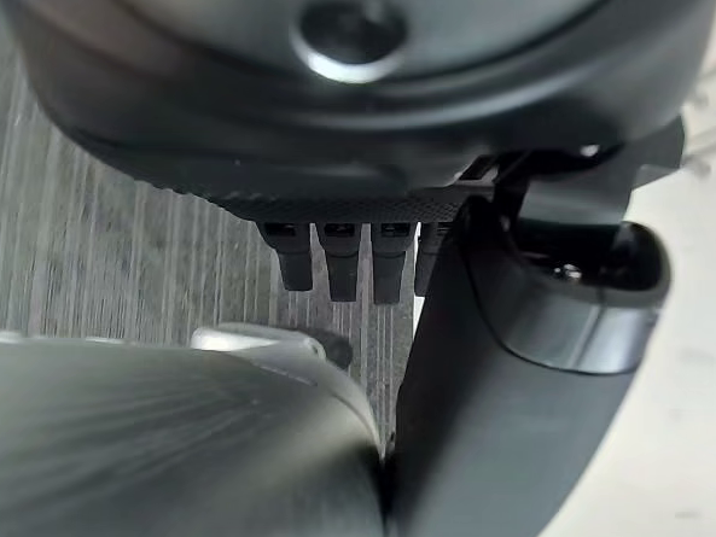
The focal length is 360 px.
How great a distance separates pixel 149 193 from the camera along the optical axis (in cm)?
54.3

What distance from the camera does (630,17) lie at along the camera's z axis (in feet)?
0.140

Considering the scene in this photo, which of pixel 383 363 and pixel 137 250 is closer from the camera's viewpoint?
pixel 137 250

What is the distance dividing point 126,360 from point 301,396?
4.2 cm

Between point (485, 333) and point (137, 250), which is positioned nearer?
point (485, 333)

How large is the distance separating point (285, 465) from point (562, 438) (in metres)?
0.053

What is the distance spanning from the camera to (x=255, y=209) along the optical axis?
94mm

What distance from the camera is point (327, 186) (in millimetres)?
71

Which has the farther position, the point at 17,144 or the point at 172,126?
the point at 17,144

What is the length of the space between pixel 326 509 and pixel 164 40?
3.39 inches

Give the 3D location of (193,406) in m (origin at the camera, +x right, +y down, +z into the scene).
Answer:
(-0.031, 0.026, 0.073)

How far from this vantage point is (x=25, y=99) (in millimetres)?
508

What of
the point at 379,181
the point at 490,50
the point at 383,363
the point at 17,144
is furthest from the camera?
the point at 383,363

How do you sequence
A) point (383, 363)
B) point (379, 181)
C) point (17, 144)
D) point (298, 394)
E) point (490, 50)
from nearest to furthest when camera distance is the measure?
point (490, 50) < point (379, 181) < point (298, 394) < point (17, 144) < point (383, 363)

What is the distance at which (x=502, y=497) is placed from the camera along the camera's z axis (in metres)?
0.073

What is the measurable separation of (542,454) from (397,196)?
59mm

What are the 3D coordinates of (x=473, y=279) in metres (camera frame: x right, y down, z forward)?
(0.020, 0.002, 0.062)

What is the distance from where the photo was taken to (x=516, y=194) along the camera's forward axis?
0.059 meters

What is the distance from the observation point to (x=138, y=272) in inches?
21.16

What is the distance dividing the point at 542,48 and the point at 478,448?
67 mm

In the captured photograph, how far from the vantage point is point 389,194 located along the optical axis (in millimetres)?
77

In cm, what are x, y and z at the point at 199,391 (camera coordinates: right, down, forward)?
(-3.2, 2.5, 7.8)

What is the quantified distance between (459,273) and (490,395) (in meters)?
0.022
